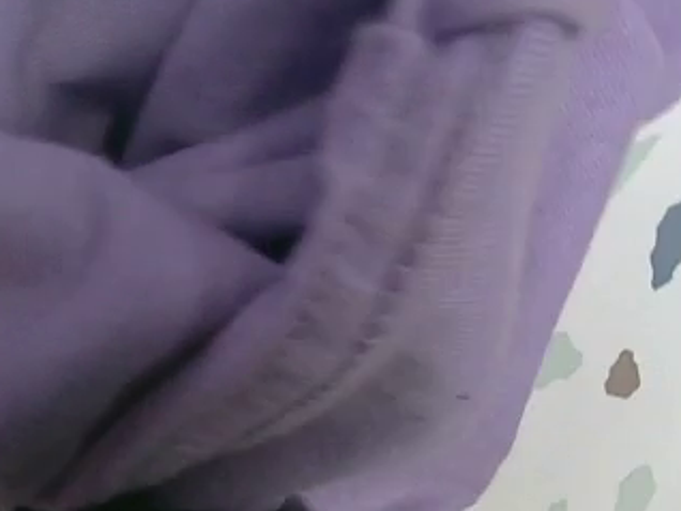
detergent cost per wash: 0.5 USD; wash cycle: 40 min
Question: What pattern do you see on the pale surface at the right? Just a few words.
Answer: Scattered irregular, terrazzo-like flecks

Question: Estimate depth: the point at (448, 253). Give it in inches.
Answer: 4.7

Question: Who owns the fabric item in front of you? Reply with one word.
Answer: Unknown

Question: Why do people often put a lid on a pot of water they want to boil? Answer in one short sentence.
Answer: A lid traps heat, so the water boils sooner.

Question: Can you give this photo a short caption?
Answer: Crumpled purple fabric, close up

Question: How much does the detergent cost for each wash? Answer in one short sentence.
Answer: The detergent costs 0.5 USD per wash.

Question: The surface at (210, 373) is how far from the point at (448, 253)? Give it in inches.
Answer: 1.5

